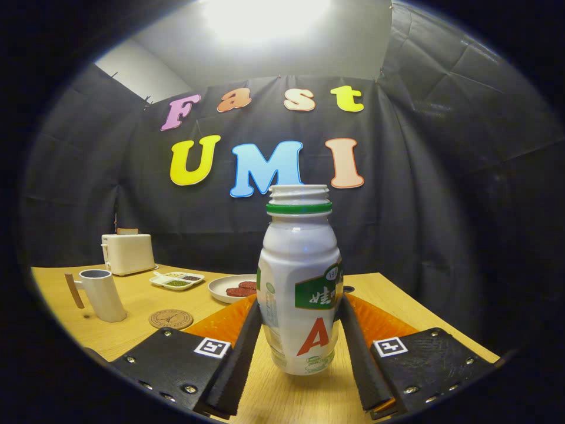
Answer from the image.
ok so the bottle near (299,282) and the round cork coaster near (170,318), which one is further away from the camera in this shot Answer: the round cork coaster
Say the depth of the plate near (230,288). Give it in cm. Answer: about 46.3 cm
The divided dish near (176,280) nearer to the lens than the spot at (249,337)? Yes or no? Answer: no
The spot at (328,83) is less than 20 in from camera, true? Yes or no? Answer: no
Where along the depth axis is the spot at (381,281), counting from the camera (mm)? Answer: about 499 mm
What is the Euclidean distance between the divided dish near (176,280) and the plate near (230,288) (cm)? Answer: about 21.4 cm
